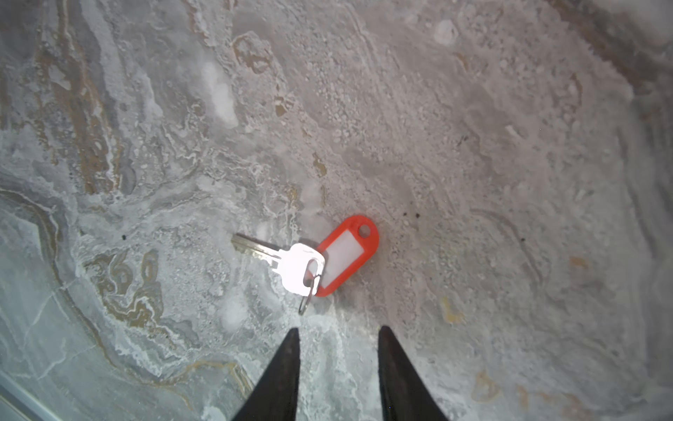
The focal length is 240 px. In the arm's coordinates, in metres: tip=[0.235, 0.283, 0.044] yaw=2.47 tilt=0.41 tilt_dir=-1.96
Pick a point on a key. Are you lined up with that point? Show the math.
Key: pixel (288, 262)
Going straight down, the gripper lands at: (343, 300)
Error right in the image: about -0.029 m
Error up in the image: about 0.019 m
Image right, in the arm's axes = (cos(yaw), sin(yaw)) = (cos(2.47), sin(2.47)) = (-0.783, 0.622)
Image up, in the arm's axes = (-sin(yaw), cos(yaw)) = (-0.622, -0.783)
Move = error right * image right + error up * image up = -0.029 * (-0.783, 0.622) + 0.019 * (-0.622, -0.783) = (0.011, -0.033) m
Goal = tip + move = (0.235, 0.283) + (0.011, -0.033) = (0.246, 0.250) m
Length of the move = sqrt(0.011^2 + (-0.033)^2) = 0.035 m
Lined up (within 0.02 m)? 0.035 >= 0.02, so no
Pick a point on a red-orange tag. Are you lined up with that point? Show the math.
Red-orange tag: pixel (347, 249)
Going straight down, the gripper lands at: (343, 300)
Error right in the image: about 0.002 m
Error up in the image: about 0.026 m
Image right, in the arm's axes = (cos(yaw), sin(yaw)) = (cos(2.47), sin(2.47)) = (-0.783, 0.622)
Image up, in the arm's axes = (-sin(yaw), cos(yaw)) = (-0.622, -0.783)
Move = error right * image right + error up * image up = 0.002 * (-0.783, 0.622) + 0.026 * (-0.622, -0.783) = (-0.018, -0.019) m
Goal = tip + move = (0.235, 0.283) + (-0.018, -0.019) = (0.217, 0.264) m
Length of the move = sqrt((-0.018)^2 + (-0.019)^2) = 0.026 m
Lined up (within 0.02 m)? 0.026 >= 0.02, so no
